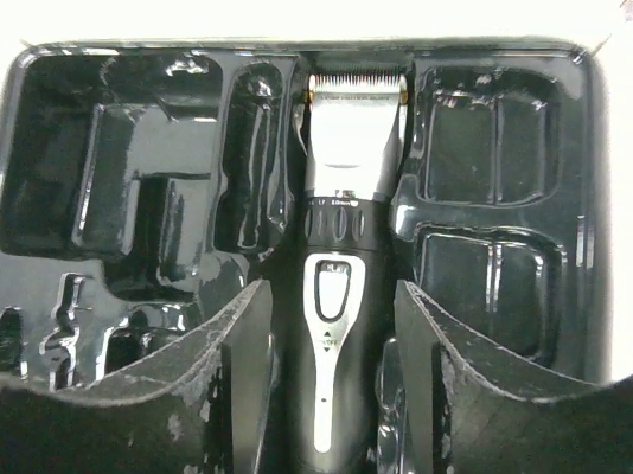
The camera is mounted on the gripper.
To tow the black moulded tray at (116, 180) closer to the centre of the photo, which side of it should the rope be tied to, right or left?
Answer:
Right.
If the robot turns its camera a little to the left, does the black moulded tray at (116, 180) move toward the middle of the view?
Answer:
Yes.
